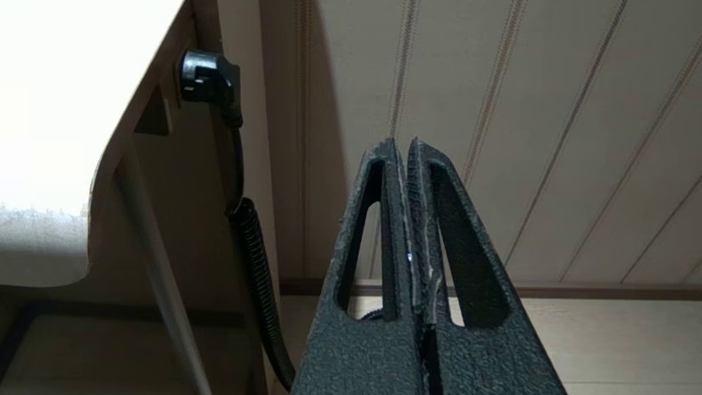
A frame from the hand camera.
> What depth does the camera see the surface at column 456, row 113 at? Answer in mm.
645 millimetres.
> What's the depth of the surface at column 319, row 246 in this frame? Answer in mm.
867 millimetres.
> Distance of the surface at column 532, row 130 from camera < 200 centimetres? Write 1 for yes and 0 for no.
1
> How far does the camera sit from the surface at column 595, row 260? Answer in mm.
893 millimetres.
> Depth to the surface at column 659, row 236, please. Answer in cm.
85 centimetres.
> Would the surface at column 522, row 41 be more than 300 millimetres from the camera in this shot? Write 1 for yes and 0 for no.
1
